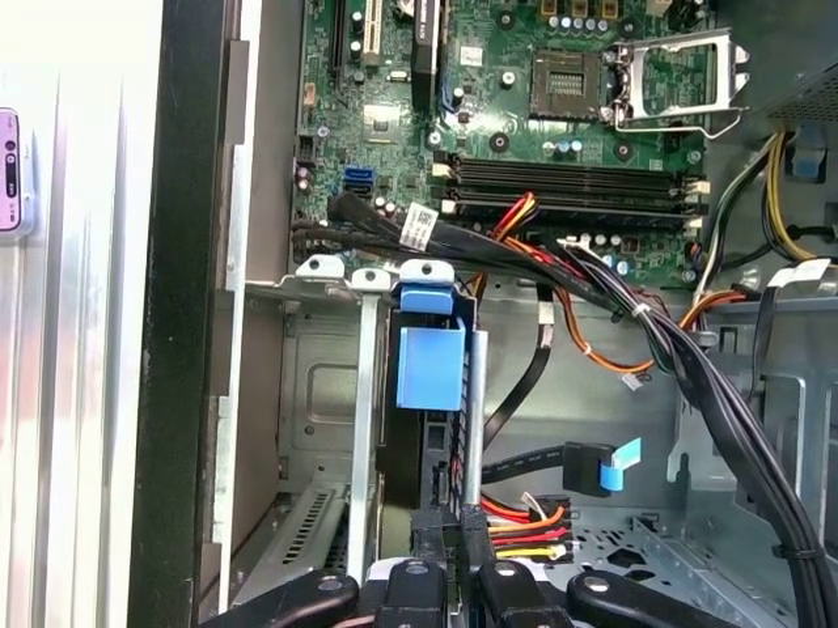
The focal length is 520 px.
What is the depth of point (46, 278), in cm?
31.9
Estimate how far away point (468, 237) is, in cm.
23.3
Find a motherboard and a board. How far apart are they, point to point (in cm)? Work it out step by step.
Motherboard: pixel (458, 107), depth ≈ 30.9 cm
Board: pixel (359, 118), depth ≈ 30.7 cm
Gap in the image plane ≈ 5.9 cm
Depth gap = 30.9 − 30.7 = 0.2 cm
Total distance = √(gap in the image plane² + depth gap²) = √(5.9² + 0.2²) = 5.9 cm
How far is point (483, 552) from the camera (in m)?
0.120
